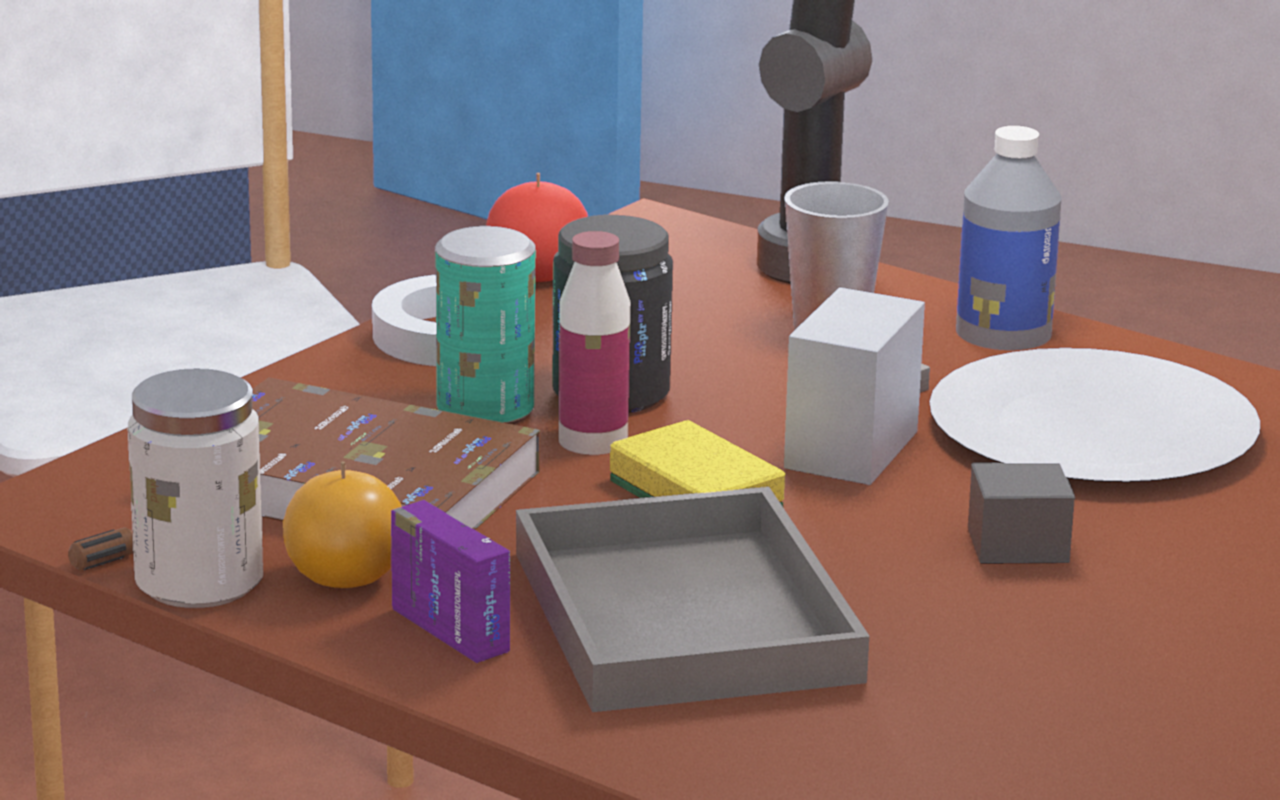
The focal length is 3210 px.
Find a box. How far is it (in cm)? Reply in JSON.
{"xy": [451, 580], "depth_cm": 184.3}
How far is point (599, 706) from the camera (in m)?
1.79
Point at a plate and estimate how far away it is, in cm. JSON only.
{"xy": [1095, 413], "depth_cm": 217.9}
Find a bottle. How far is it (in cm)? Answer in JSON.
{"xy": [594, 348], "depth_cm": 208.2}
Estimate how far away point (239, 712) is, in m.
3.60
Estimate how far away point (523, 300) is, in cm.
212.1
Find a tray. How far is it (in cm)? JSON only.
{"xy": [688, 599], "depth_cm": 191.6}
